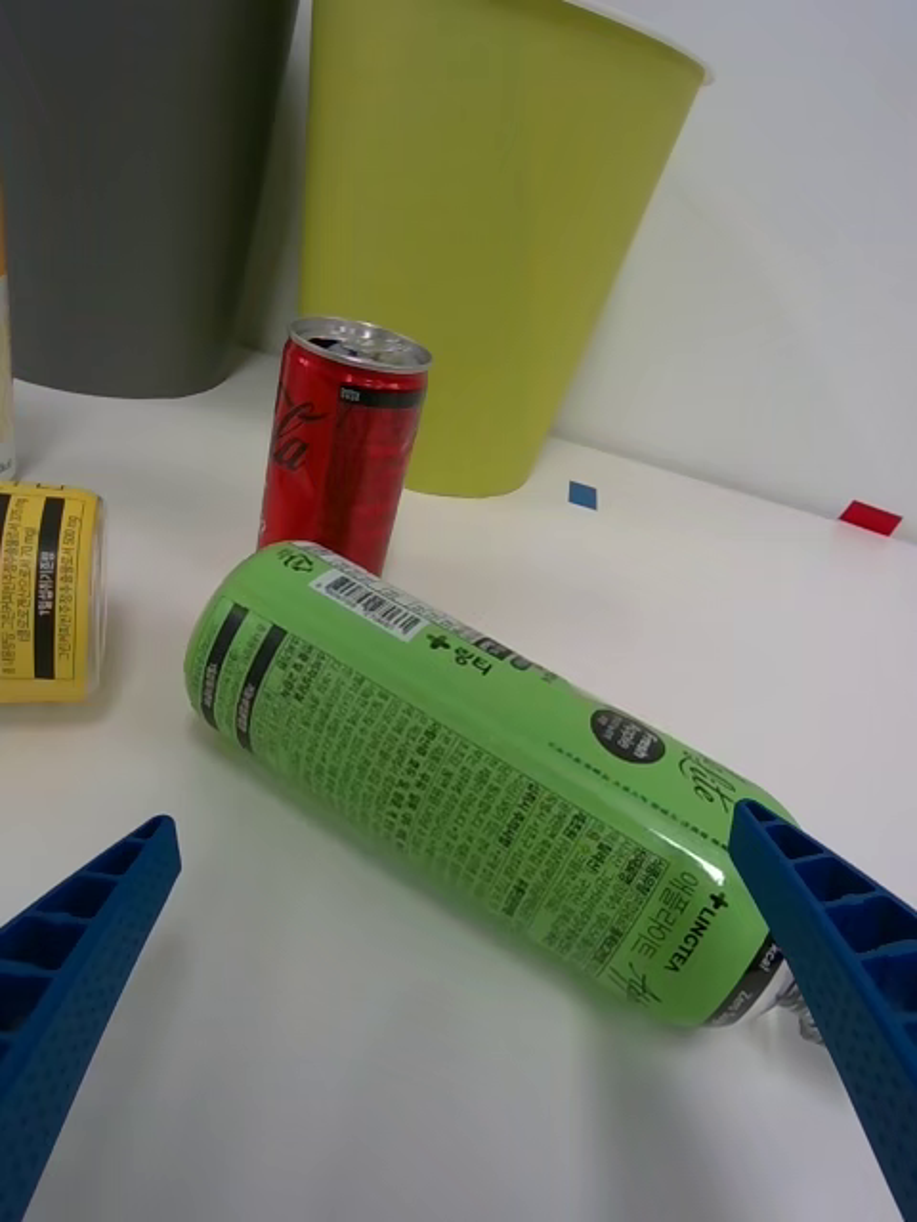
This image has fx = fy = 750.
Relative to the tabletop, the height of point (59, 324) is 1.5 in.
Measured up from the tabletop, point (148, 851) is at 2.4 in.
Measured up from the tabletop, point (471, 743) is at 2.2 in.
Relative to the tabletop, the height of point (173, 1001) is 0.0 in.
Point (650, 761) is 2.5 in above the tabletop.
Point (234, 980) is 0.0 in above the tabletop.
